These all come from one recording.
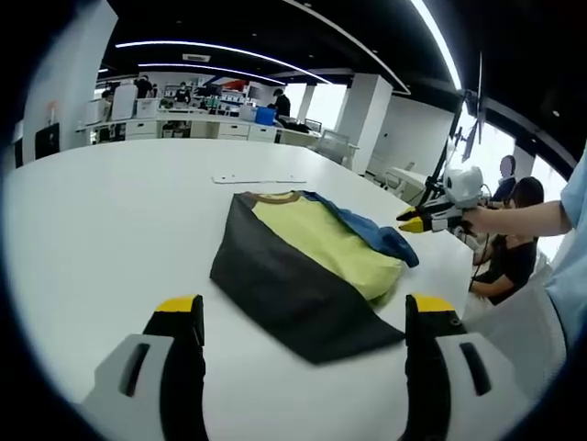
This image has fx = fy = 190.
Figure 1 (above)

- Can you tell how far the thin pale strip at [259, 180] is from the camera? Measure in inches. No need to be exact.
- around 21in
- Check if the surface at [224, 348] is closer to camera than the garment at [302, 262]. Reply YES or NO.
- YES
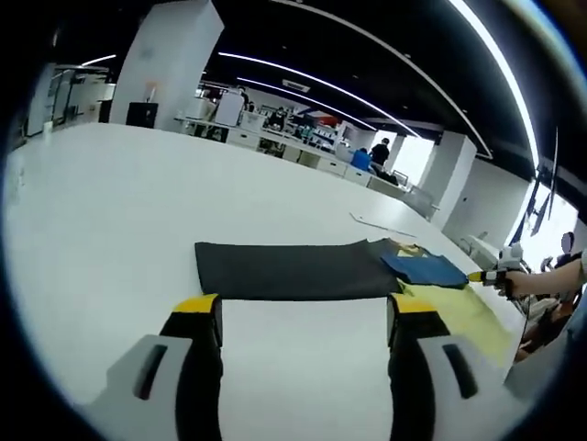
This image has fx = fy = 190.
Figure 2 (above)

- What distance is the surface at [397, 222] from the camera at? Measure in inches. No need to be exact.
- around 27in
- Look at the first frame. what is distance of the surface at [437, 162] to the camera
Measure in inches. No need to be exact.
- around 147in
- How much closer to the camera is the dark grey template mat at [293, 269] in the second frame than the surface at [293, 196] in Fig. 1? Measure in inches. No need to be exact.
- 8in
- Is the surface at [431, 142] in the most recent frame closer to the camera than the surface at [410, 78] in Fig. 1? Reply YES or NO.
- NO
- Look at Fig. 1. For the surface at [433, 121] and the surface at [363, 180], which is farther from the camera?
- the surface at [433, 121]
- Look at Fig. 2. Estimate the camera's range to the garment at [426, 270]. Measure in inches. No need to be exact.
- around 15in
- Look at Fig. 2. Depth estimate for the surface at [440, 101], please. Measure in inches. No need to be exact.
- around 102in
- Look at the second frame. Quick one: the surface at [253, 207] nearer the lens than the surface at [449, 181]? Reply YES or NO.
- YES
